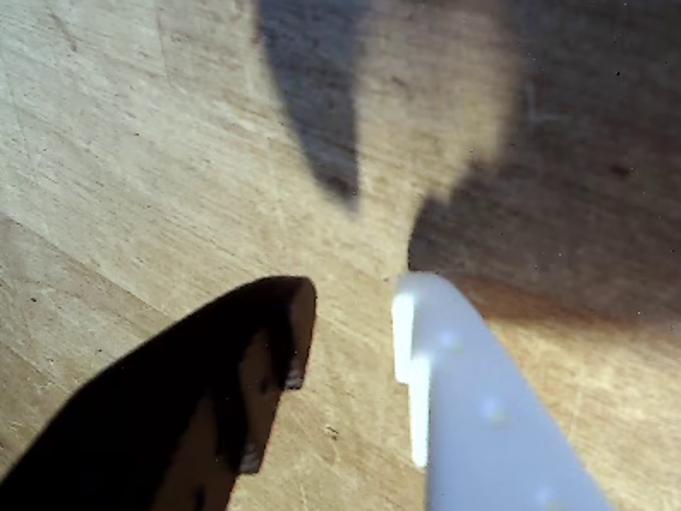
**Question:** Is the camera more than 8.7 centimeters away from pixel column 318, row 11? True or false?
**Answer:** True.

**Question:** Estimate, in the real 3D scene, the distance from pixel column 347, row 359 to pixel column 66, row 275. Round it.
**Answer:** 9 centimeters.

**Question:** Camera distance of pixel column 451, row 232? Round it.
**Answer:** 12 centimeters.

**Question:** Length of the straight line joining pixel column 120, row 43 and pixel column 371, row 254? Round it.
**Answer:** 5 centimeters.

**Question:** Which of these is closer to the viewer: pixel column 66, row 275 or pixel column 371, row 254?
**Answer:** Pixel column 371, row 254.

**Question:** Tell me the distance from the viewpoint to pixel column 40, row 213. Round it.
**Answer:** 20 centimeters.

**Question:** Guess how far pixel column 120, row 43 is from the lens. Round it.
**Answer:** 15 centimeters.

